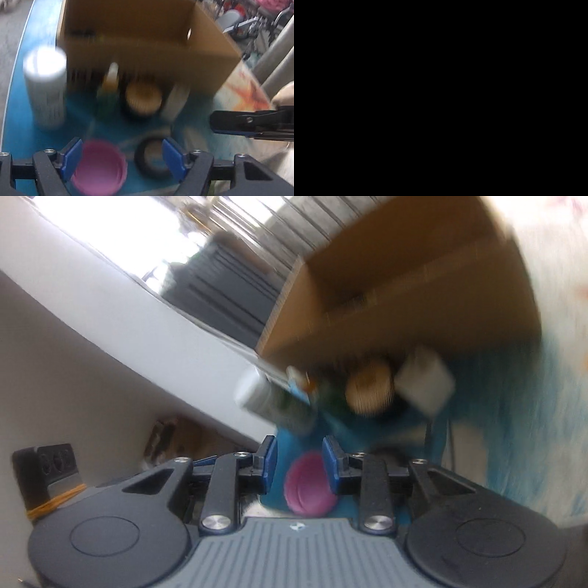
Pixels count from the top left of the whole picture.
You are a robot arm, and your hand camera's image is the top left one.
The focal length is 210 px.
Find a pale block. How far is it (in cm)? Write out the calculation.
Pixel: (175, 102)
Edge pixels: (165, 121), (184, 84)
Span in pixels = sqrt((184 - 165)^2 + (121 - 84)^2) = 42 px
Real span ≈ 6.6 cm
Distance = focal length * real span / span in pixels = 210 * 6.6 / 42 = 33.0 cm
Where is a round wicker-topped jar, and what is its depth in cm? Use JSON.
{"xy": [142, 98], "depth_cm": 29.2}
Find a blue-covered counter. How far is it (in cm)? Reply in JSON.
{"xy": [19, 93], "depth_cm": 29.1}
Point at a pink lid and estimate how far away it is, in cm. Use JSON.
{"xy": [98, 169], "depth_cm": 24.5}
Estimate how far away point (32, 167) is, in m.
0.087
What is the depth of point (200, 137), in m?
0.319
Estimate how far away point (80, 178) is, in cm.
23.5
